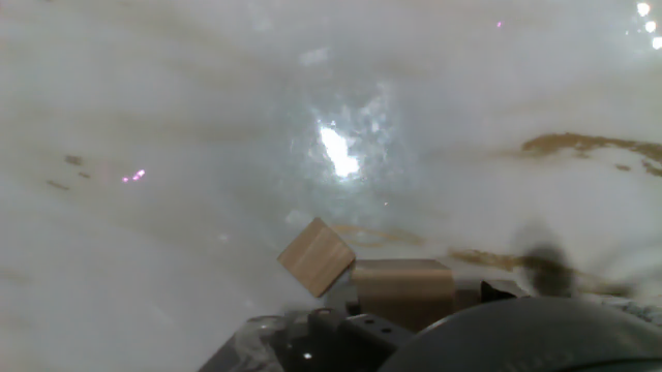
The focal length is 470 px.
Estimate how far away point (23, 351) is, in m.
0.265
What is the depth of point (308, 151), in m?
0.270
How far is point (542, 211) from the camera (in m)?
0.268
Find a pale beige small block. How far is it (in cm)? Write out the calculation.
Position in the image: (318, 256)
Opposite edges: (297, 278), (338, 236)
Span in pixels = sqrt((338 - 297)^2 + (278 - 236)^2) = 59 px
Physical span ≈ 3.0 cm
Distance from the camera = focal length * physical span / span in pixels = 470 * 3.0 / 59 = 23.9 cm
